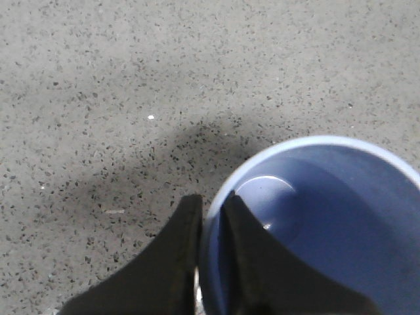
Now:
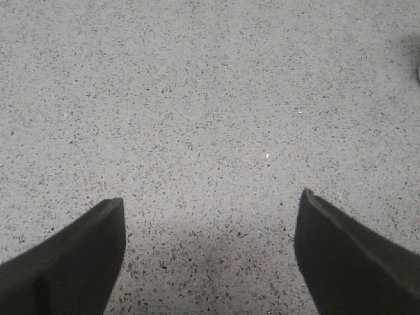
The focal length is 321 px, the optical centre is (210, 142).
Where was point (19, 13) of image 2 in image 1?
out of view
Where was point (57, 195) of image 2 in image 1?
out of view
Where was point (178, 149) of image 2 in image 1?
out of view
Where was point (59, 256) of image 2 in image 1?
on the gripper
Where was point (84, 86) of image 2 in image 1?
out of view
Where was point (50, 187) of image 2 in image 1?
out of view
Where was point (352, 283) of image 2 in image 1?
on the gripper
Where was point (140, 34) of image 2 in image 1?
out of view
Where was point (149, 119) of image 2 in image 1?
out of view
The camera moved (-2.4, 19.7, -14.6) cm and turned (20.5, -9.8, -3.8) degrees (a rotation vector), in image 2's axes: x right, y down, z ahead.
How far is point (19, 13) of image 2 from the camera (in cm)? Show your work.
Same point in image 1: out of view, so can't triangulate
Depth by eye ≈ 33.3 cm
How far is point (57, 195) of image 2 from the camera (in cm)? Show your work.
Same point in image 1: out of view, so can't triangulate
Depth by eye ≈ 23.9 cm
